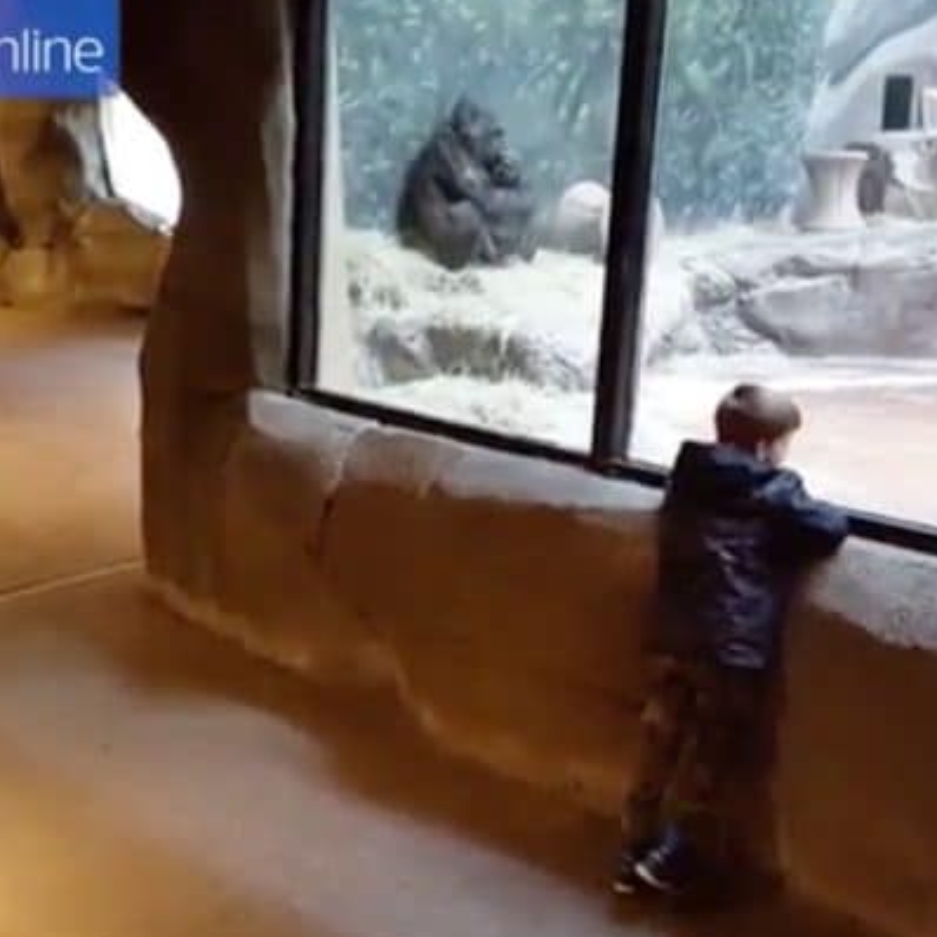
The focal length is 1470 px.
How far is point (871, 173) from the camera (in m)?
2.924
